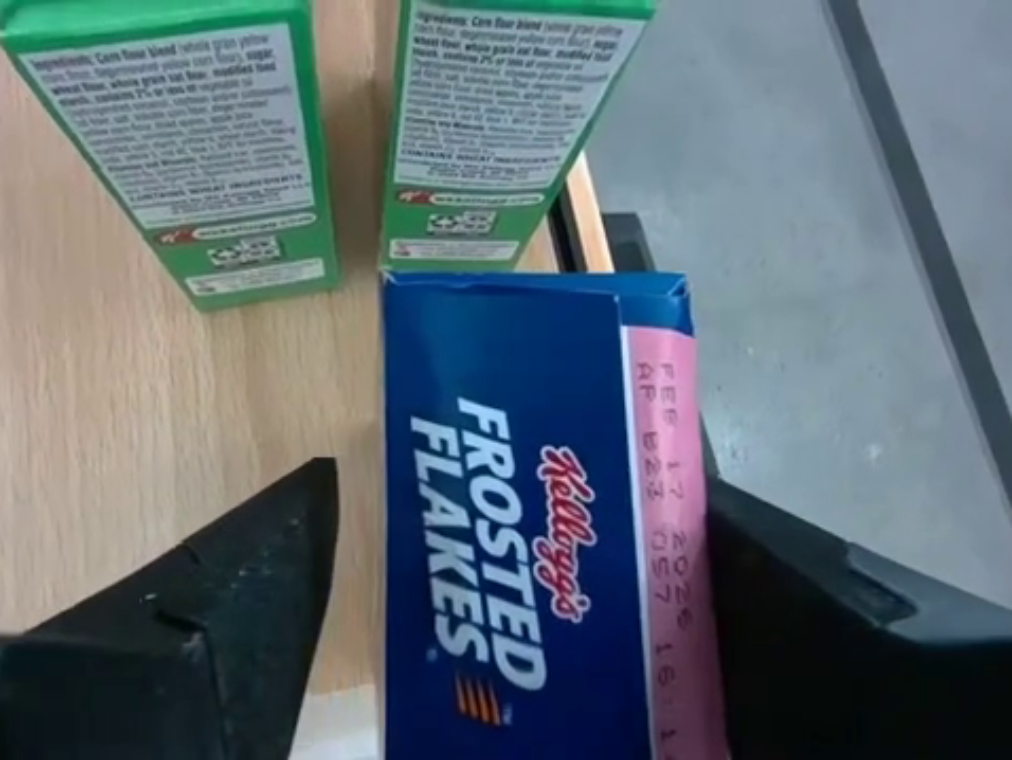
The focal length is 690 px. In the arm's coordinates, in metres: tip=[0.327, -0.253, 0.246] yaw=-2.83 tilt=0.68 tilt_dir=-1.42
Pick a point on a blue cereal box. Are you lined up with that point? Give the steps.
Blue cereal box: at (553, 663)
Where the gripper would land if lowered straight down: (509, 492)
Error right in the picture ≈ -0.002 m
Error up in the picture ≈ -0.023 m
Picture right, in the arm's axes = (cos(yaw), sin(yaw)) = (cos(-2.83), sin(-2.83)) = (-0.952, -0.307)
Picture up, in the arm's axes = (-sin(yaw), cos(yaw)) = (0.307, -0.952)
Move = error right × picture right + error up × picture up = -0.002 × (-0.952, -0.307) + (-0.023) × (0.307, -0.952) = (-0.005, 0.023) m
New position = tip + move = (0.327, -0.253) + (-0.005, 0.023) = (0.322, -0.230) m
Distance to move = √((-0.005)² + 0.023²) = 0.024 m
Lined up (within 0.02 m)? 0.024 ≥ 0.02, so no
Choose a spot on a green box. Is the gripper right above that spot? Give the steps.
Green box: at (172, 81)
Where the gripper would land if lowered straight down: (509, 492)
Error right in the picture ≈ -0.055 m
Error up in the picture ≈ 0.058 m
Picture right, in the arm's axes = (cos(yaw), sin(yaw)) = (cos(-2.83), sin(-2.83)) = (-0.952, -0.307)
Picture up, in the arm's axes = (-sin(yaw), cos(yaw)) = (0.307, -0.952)
Move = error right × picture right + error up × picture up = -0.055 × (-0.952, -0.307) + 0.058 × (0.307, -0.952) = (0.070, -0.038) m
New position = tip + move = (0.327, -0.253) + (0.070, -0.038) = (0.397, -0.291) m
Distance to move = √(0.070² + (-0.038)²) = 0.080 m
Lined up (within 0.02 m)? 0.080 ≥ 0.02, so no
